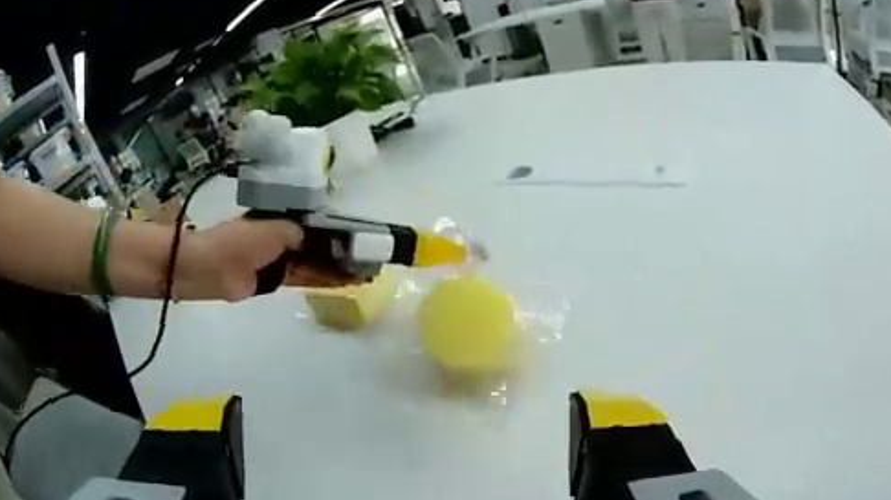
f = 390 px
> With only the camera's flash lighting them and equally reflective surfaces, which should I tell someone will look brighter, the yellow silicone block located at x=349, y=308 or the potted green plant located at x=336, y=76?
the yellow silicone block
> For an observer way out past the potted green plant located at x=336, y=76 and the yellow silicone block located at x=349, y=308, facing the camera, which would be the foreground object, the potted green plant located at x=336, y=76 or the yellow silicone block located at x=349, y=308?
the potted green plant
> If someone claimed the potted green plant located at x=336, y=76 is smaller than the round yellow block located at x=466, y=314, would they be in error?
yes
> Would it be wrong to call the potted green plant located at x=336, y=76 the larger one compared with the round yellow block located at x=466, y=314?
no
